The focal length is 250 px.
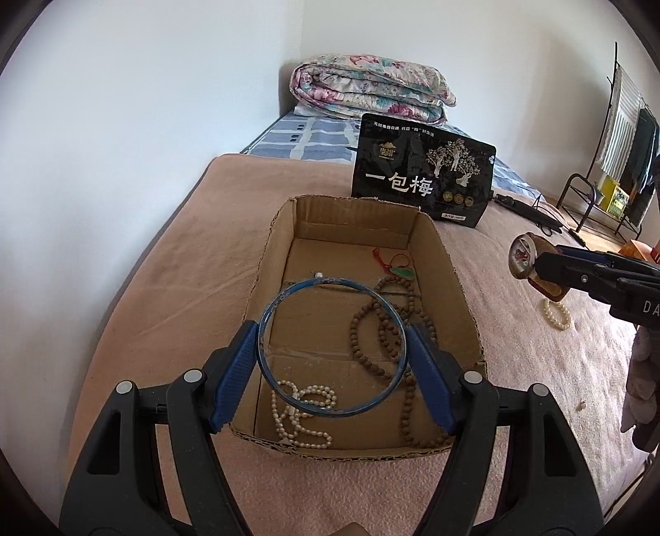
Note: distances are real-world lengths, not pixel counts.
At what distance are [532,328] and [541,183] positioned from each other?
2.147 metres

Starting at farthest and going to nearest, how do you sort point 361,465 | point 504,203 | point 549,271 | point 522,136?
point 522,136 > point 504,203 > point 361,465 > point 549,271

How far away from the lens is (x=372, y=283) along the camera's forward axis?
0.918 ft

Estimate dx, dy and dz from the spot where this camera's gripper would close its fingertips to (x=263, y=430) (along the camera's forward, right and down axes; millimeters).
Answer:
(26, -51, 95)

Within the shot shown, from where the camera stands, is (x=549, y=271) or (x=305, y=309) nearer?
(x=549, y=271)

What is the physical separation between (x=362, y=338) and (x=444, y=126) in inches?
58.18

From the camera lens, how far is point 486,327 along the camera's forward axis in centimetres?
24.8

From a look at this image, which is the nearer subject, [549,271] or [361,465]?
[549,271]

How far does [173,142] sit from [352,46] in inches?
53.03

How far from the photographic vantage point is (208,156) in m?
0.457

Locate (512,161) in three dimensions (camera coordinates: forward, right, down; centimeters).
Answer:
(148.1, 139.0, -75.9)

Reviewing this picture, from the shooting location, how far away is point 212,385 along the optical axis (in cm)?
6.8

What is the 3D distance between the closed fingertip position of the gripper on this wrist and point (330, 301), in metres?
0.128

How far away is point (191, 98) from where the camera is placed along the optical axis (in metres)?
0.332

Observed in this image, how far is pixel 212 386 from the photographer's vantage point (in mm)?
68

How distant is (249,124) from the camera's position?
0.661 metres

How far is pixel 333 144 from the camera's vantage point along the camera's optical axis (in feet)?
2.247

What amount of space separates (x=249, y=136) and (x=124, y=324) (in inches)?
25.60

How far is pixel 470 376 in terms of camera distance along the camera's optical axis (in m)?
0.070

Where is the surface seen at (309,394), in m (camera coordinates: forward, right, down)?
(0.182, -0.017, 0.107)

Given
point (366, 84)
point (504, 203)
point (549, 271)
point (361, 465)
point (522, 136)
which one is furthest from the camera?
point (522, 136)

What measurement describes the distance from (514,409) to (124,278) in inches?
15.27

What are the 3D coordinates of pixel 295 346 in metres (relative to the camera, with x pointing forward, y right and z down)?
(0.217, -0.031, 0.077)

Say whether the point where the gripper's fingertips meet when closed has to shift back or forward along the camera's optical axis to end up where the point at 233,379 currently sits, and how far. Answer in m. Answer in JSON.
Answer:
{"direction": "back", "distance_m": 0.053}

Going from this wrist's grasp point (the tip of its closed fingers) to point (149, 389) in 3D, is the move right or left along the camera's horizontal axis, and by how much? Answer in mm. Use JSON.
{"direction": "left", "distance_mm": 64}

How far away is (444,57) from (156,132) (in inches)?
63.81
